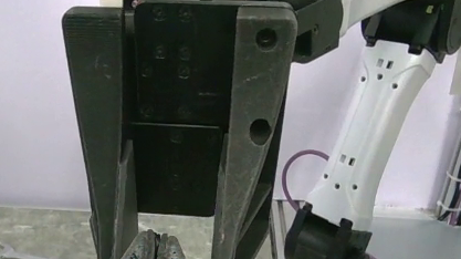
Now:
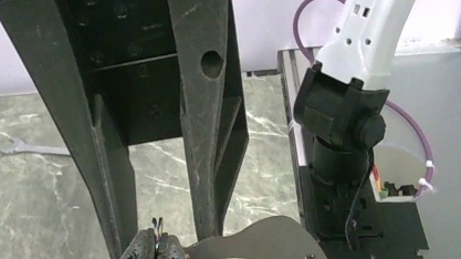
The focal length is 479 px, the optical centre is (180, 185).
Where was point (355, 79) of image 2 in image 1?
[344, 219]
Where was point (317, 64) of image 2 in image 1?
[308, 206]
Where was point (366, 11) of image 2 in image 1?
[352, 161]
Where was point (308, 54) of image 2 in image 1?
[295, 205]
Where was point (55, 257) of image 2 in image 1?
out of view
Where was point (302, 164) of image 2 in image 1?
out of view
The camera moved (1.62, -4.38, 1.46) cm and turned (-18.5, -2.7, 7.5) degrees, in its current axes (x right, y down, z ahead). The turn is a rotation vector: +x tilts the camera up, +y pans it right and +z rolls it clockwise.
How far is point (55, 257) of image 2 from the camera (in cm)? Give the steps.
In image 1: out of view, so can't triangulate
Depth by eye ≈ 56.5 cm
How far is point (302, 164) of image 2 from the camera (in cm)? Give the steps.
In image 1: out of view, so can't triangulate
Depth by eye ≈ 60.6 cm
